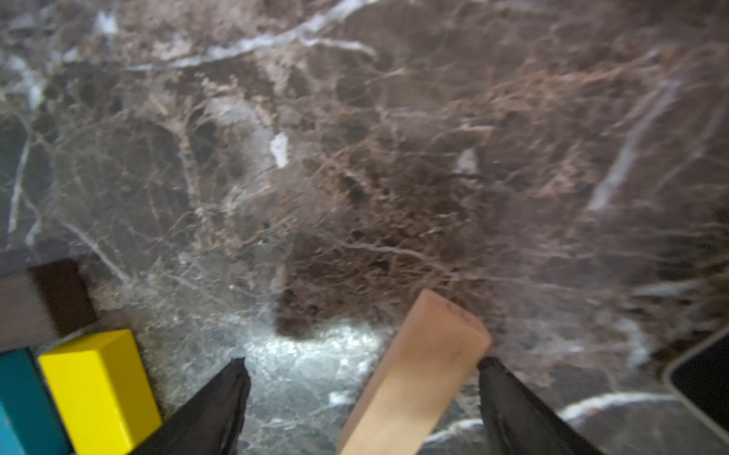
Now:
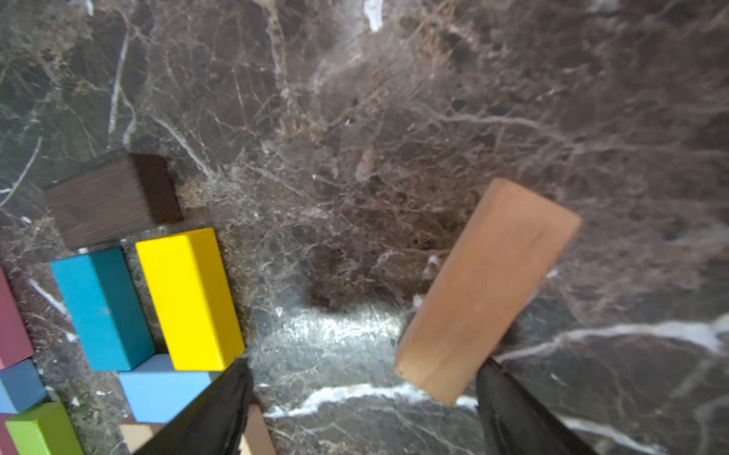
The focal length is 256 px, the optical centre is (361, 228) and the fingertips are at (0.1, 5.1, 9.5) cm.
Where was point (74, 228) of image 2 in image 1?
out of view
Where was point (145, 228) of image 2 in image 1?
[50, 341]
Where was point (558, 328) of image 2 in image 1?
[452, 418]
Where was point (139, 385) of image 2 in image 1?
out of view
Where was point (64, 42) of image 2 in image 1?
out of view
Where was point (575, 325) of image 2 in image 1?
[464, 416]
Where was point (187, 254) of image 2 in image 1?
[97, 367]
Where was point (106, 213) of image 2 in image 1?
[3, 326]
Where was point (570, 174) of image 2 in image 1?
[450, 296]
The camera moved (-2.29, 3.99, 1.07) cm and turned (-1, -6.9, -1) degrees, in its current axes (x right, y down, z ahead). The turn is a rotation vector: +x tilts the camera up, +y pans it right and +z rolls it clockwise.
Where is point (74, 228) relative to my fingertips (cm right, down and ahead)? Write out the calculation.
In image 1: out of view, so can't triangulate
Depth by eye ~ 12.1 cm
Right of the camera = (x - centre x) * depth / focal length = (74 - 361) * 12.1 / 256 = -13.6 cm
Down from the camera = (y - centre y) * depth / focal length = (228 - 228) * 12.1 / 256 = 0.0 cm
Offset = (right, down, depth) - fingertips = (-13.6, 0.0, 12.1) - (0.1, 5.1, 9.5) = (-13.7, -5.1, 2.6) cm
Would the fingertips close on that exact spot? no
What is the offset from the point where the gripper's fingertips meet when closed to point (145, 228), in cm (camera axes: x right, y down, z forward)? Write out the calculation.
In image 1: (50, 341)
Lens distortion: small, but non-square pixels can throw off triangulation
Depth by eye ~ 11.3 cm
Right of the camera = (x - centre x) * depth / focal length = (145 - 361) * 11.3 / 256 = -9.5 cm
Down from the camera = (y - centre y) * depth / focal length = (228 - 228) * 11.3 / 256 = 0.0 cm
Offset = (right, down, depth) - fingertips = (-9.5, 0.0, 11.3) - (0.1, 5.1, 9.5) = (-9.6, -5.1, 1.8) cm
Would the fingertips close on that exact spot? no
